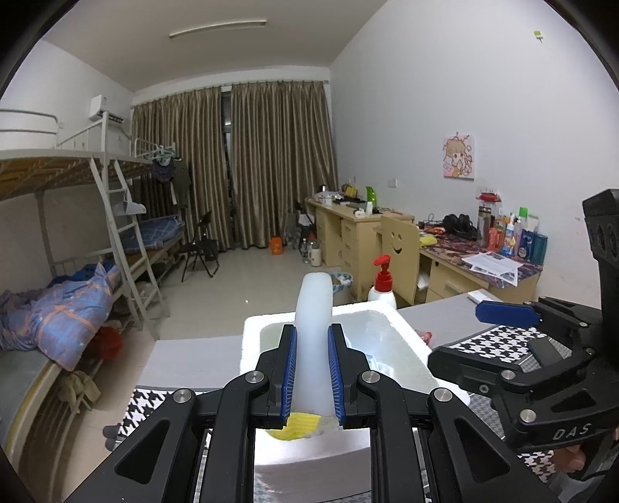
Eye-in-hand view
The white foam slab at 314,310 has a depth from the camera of thirteen centimetres.
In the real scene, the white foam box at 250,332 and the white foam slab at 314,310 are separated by thirteen centimetres, point to point.
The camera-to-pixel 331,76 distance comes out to two hundred ninety-six centimetres.
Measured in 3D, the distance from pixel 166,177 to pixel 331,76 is three hundred centimetres.
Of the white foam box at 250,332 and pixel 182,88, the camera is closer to the white foam box at 250,332.
